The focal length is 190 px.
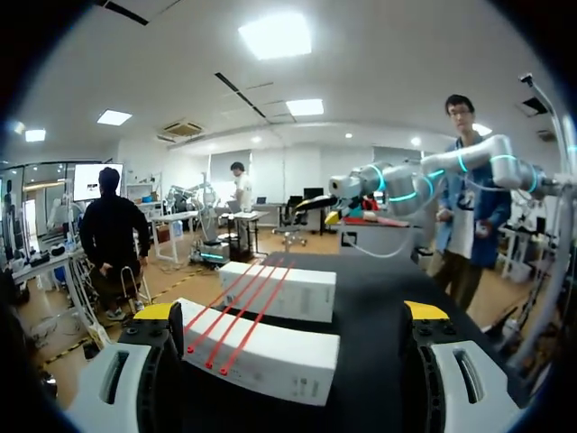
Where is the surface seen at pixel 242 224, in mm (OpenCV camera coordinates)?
(-857, 21, 3158)

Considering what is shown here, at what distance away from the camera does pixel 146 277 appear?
6.645 feet

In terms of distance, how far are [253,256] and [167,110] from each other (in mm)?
3031

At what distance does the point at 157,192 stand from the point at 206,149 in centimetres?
195.9

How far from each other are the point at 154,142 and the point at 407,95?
5612 mm

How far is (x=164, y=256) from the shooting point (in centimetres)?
271.6

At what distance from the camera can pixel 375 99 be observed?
2.42 m

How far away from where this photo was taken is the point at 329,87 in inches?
88.03

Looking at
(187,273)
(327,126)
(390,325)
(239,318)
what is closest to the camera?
(239,318)

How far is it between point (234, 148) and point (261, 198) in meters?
1.74

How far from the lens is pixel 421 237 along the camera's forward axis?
7.047 ft

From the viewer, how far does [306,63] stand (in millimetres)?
1663

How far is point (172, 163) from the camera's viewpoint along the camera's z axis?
14.734 feet

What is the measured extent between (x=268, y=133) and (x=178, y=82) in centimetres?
262.9

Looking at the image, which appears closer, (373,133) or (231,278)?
(231,278)

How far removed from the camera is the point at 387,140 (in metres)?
4.04

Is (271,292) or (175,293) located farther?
(175,293)

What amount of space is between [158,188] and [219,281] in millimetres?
3544

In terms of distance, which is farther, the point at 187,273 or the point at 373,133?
the point at 373,133

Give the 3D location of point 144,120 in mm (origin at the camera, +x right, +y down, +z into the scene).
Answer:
(-2768, -1919, 2368)

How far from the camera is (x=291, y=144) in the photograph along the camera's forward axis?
5146mm

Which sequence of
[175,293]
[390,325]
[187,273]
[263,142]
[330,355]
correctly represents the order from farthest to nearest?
[263,142], [187,273], [175,293], [390,325], [330,355]

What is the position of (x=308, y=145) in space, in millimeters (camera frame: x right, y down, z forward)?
(447, -2156, 5017)
